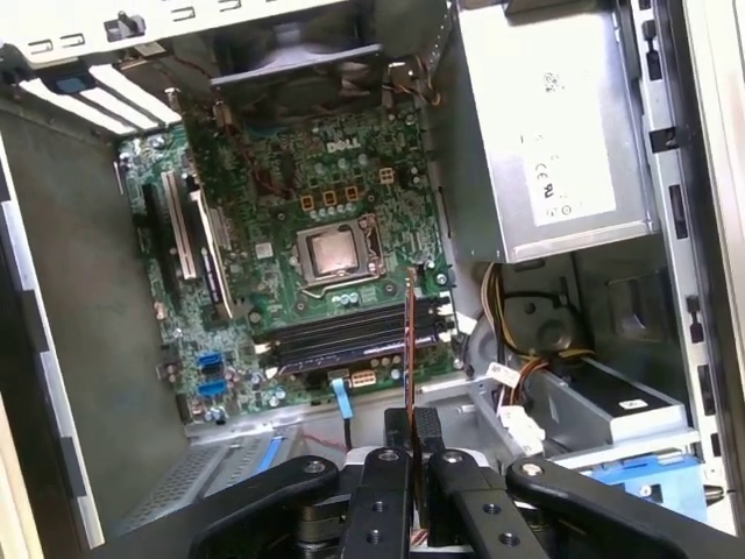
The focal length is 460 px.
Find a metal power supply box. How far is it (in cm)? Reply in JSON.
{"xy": [537, 127], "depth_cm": 23.1}
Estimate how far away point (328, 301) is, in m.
0.381
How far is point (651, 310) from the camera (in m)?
0.239
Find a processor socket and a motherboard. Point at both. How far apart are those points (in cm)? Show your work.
Processor socket: at (338, 253), depth ≈ 37.3 cm
Motherboard: at (285, 235), depth ≈ 37.8 cm
Offset in the image plane ≈ 4.6 cm
Depth offset = 37.8 - 37.3 = 0.5 cm
Straight-line distance = √(offset in the image plane² + depth offset²) = √(4.6² + 0.5²) = 4.6 cm
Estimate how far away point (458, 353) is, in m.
0.384
